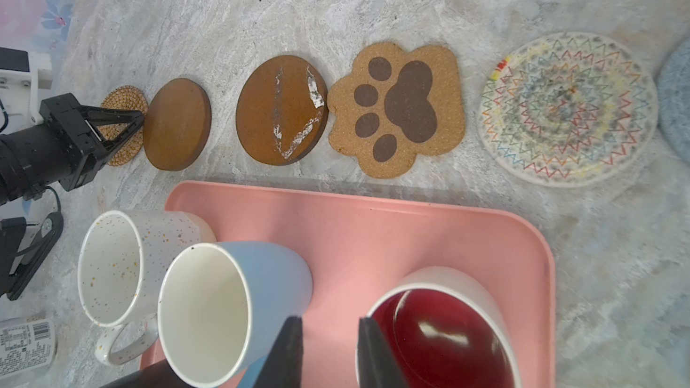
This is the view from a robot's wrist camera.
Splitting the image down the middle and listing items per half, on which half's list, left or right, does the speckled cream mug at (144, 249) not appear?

Right

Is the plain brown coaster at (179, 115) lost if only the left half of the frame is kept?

No

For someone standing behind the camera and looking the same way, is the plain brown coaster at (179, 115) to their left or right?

Left

